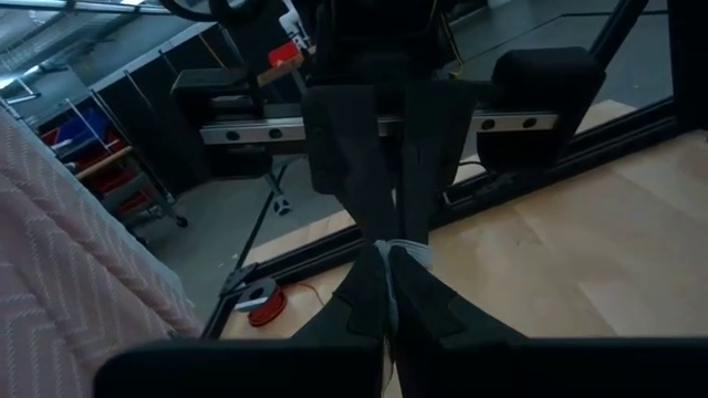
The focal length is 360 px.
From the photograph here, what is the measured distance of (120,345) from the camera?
3.393 ft

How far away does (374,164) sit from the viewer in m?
0.138

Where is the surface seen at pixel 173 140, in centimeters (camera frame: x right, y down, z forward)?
(-223.0, -74.4, 433.5)

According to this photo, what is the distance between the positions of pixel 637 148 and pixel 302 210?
92.08 inches

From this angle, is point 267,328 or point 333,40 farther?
point 267,328

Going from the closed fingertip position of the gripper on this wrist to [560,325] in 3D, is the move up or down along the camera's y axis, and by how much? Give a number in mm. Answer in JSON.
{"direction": "down", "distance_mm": 91}

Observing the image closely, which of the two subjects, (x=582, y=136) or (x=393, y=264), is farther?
(x=582, y=136)

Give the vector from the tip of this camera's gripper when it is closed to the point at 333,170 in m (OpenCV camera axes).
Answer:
(-0.020, -0.033, 0.047)

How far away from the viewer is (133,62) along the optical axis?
13.820 feet

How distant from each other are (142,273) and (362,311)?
1.330 m

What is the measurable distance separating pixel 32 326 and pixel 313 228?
0.740m

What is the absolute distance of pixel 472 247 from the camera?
45.3 centimetres

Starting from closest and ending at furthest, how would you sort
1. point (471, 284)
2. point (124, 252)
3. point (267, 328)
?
point (471, 284) → point (267, 328) → point (124, 252)

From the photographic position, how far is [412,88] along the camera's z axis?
14.3 centimetres

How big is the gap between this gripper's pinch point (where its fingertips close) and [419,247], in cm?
1.3

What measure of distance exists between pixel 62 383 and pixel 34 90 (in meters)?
4.956

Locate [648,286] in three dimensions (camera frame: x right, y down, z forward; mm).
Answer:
(255, 74, 308)

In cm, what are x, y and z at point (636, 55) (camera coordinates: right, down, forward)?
(193.4, -100.9, 243.9)

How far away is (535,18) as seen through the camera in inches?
158.91

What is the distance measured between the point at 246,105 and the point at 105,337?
115.2 centimetres

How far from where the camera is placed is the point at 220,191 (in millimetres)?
4217

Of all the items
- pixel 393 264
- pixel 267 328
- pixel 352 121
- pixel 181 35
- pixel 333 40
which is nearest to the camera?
pixel 393 264

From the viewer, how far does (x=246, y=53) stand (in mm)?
3947

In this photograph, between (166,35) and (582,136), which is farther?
(166,35)

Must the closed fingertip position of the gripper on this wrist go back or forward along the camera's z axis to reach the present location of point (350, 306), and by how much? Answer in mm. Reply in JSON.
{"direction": "back", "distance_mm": 41}

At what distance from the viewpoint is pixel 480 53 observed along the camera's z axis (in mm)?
3946

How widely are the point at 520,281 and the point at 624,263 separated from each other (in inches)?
3.70
